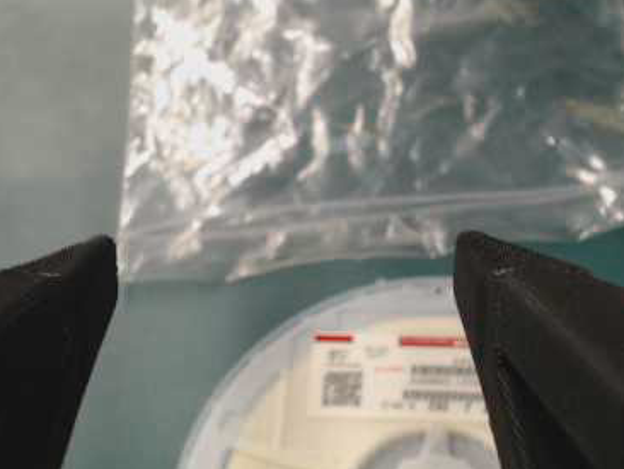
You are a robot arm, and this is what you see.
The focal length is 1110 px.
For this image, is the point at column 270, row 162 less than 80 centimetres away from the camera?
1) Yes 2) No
1
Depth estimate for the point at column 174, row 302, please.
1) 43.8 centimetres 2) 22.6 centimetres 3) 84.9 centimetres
1
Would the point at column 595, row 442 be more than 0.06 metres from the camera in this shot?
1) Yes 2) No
1
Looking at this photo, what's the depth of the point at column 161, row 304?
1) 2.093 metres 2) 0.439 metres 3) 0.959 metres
2
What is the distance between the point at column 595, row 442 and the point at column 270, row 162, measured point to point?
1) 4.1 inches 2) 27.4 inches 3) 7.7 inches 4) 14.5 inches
4
